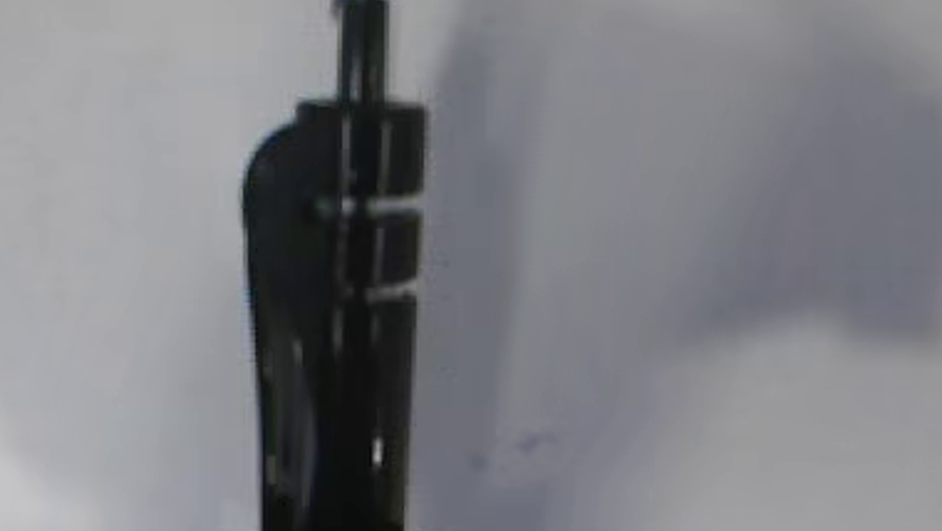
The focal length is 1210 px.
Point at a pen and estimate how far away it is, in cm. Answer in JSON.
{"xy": [333, 179], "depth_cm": 10.2}
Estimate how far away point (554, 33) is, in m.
0.13
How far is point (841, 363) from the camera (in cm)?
13.3
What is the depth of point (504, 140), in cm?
13.2
